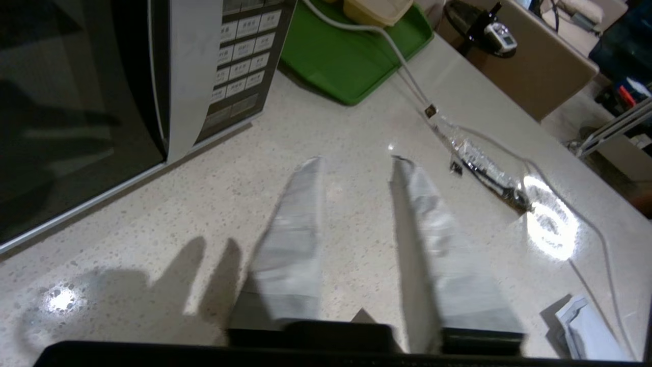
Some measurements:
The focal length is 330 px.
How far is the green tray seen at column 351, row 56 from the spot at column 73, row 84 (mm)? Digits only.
477
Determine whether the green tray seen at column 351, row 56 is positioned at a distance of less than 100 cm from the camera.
yes
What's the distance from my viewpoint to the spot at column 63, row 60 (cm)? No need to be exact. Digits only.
15
